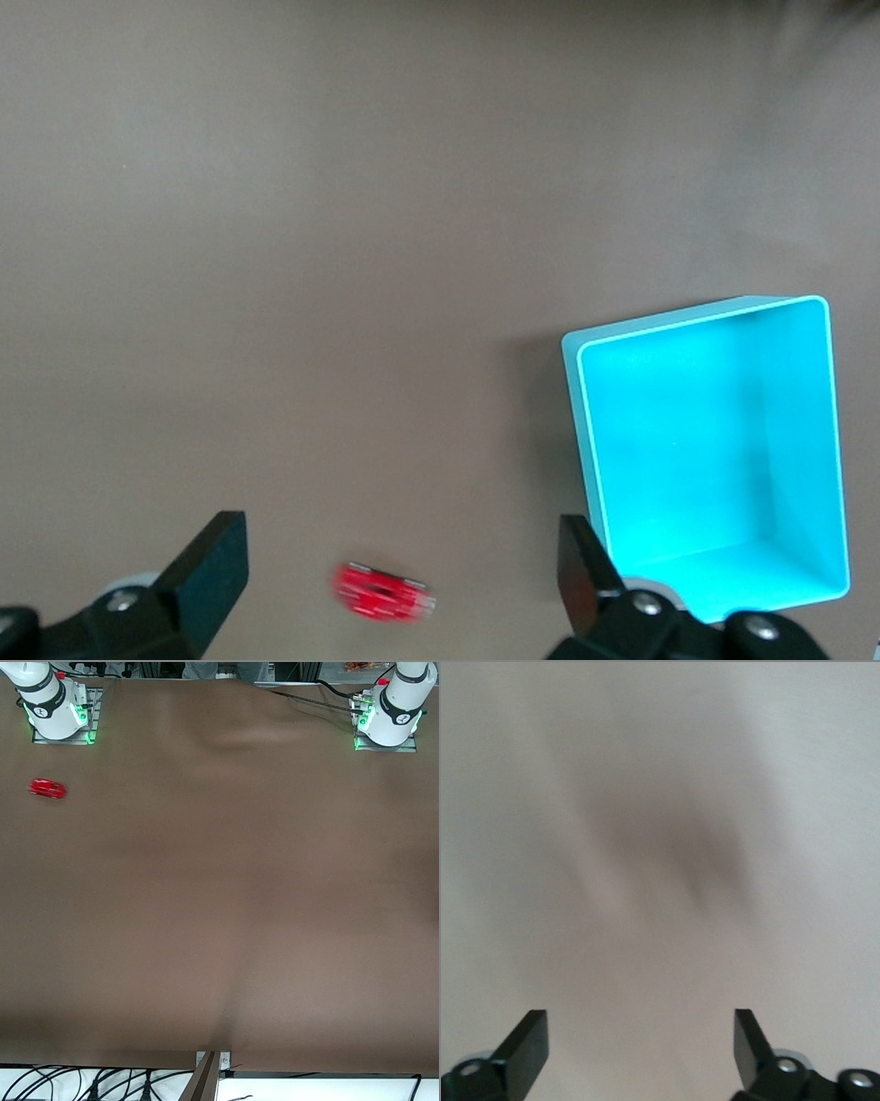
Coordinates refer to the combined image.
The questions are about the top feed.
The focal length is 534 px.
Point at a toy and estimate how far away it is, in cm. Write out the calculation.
Pixel: (384, 593)
Edge pixels: (331, 581), (431, 611)
Size in pixels = √((431 - 331)² + (611 - 581)²) = 104 px
Actual size ≈ 12.8 cm
Depth = focal length · actual size / size in pixels = 534 · 12.8 / 104 = 65.7 cm
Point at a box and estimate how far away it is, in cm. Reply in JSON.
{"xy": [695, 320], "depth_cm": 50.3}
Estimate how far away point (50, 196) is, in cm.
54.9
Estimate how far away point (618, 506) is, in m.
0.63
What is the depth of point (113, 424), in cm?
59.3
